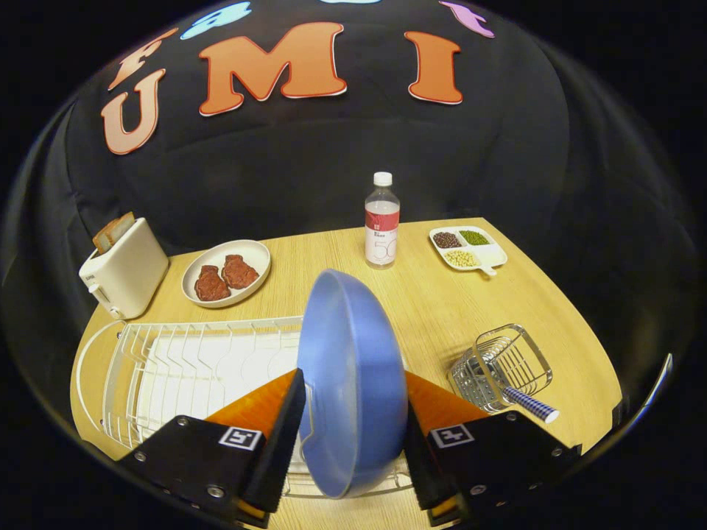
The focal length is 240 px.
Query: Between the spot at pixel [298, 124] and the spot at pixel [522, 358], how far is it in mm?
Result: 651mm
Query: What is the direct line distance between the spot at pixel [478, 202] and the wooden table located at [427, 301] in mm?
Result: 468mm
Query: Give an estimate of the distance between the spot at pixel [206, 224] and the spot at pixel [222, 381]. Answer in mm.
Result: 515mm
